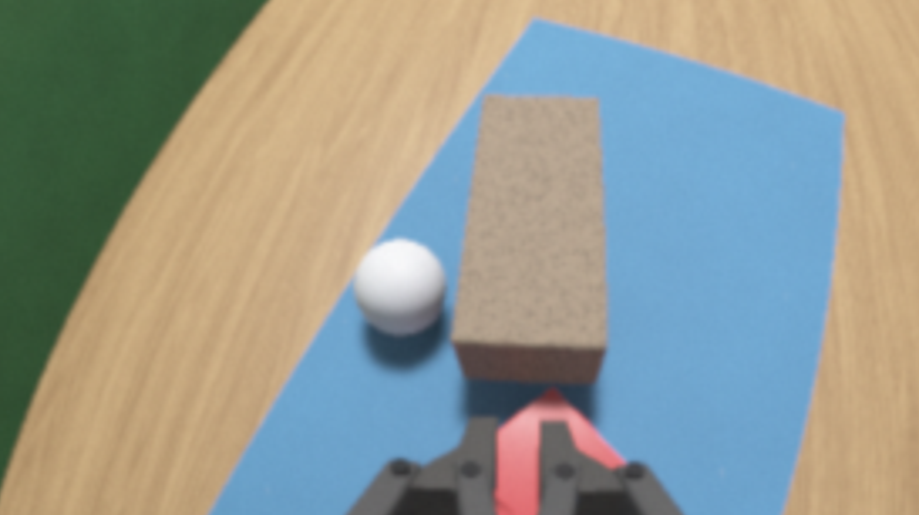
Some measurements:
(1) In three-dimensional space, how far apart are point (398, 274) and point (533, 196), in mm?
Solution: 64
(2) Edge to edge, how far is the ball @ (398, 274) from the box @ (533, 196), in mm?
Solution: 9
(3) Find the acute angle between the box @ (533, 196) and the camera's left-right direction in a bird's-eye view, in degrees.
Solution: 84
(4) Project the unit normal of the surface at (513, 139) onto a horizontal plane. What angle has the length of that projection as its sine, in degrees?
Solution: 0
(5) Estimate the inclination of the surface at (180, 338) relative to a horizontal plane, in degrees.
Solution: 0
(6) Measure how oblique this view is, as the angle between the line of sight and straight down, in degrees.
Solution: 32
